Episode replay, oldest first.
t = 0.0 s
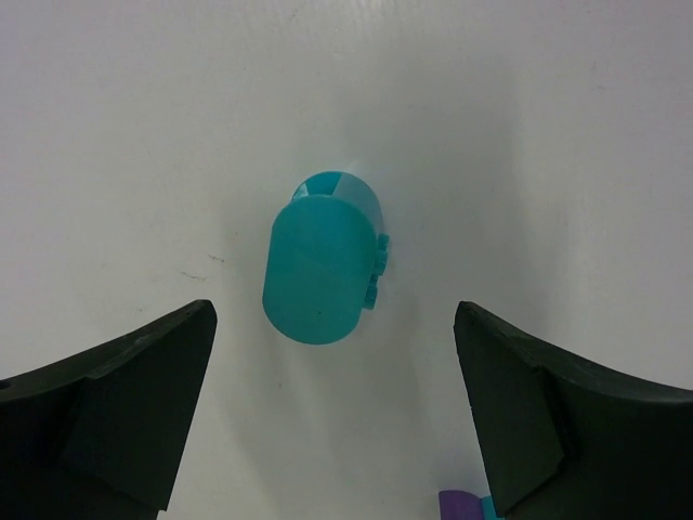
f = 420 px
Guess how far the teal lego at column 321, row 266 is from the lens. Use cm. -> 14.9
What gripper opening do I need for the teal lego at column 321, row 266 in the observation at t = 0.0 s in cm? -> 4.2
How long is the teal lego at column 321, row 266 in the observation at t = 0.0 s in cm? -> 6.7
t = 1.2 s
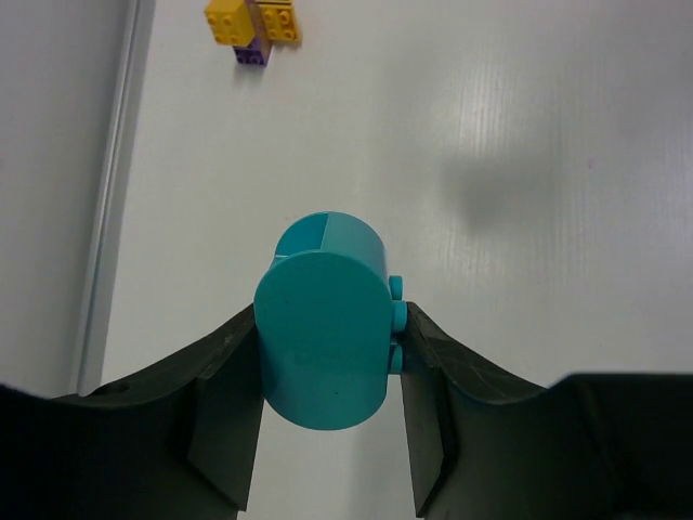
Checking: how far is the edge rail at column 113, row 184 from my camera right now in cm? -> 46.2
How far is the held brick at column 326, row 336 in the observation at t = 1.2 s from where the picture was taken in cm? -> 11.6
